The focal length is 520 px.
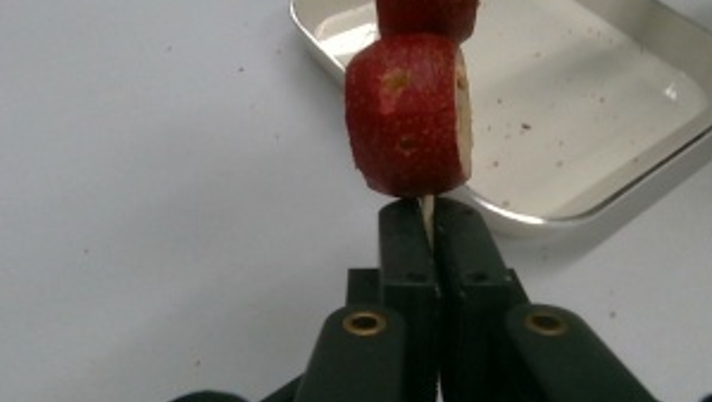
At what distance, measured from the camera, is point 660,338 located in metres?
0.150

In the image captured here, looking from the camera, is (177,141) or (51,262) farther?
(177,141)

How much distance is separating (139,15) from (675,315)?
23.6cm

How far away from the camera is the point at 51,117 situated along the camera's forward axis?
18.9 centimetres

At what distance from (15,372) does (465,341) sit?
12.4 cm

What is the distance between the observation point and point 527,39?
0.758 ft

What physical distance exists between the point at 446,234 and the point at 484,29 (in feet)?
0.583

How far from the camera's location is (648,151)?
0.635 ft

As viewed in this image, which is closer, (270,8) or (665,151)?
(665,151)

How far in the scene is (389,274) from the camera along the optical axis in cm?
7.5

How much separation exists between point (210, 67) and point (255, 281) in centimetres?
10.0

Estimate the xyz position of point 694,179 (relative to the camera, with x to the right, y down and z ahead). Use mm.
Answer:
(128, -8, 190)

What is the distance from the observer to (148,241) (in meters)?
0.160

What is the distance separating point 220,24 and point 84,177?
9.2cm

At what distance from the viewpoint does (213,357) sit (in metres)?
0.139

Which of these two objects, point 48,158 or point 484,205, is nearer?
point 484,205

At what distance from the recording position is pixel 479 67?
8.51 inches

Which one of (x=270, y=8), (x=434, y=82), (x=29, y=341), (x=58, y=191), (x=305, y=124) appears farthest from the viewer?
(x=270, y=8)

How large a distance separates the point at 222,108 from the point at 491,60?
0.113m

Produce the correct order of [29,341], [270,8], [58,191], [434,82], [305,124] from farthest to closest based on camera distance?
1. [270,8]
2. [305,124]
3. [58,191]
4. [29,341]
5. [434,82]

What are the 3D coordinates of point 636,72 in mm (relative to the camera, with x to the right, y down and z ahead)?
(123, -56, 223)

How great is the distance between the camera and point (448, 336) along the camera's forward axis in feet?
0.243

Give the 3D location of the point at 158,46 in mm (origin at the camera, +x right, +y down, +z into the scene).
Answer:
(-81, -64, 217)
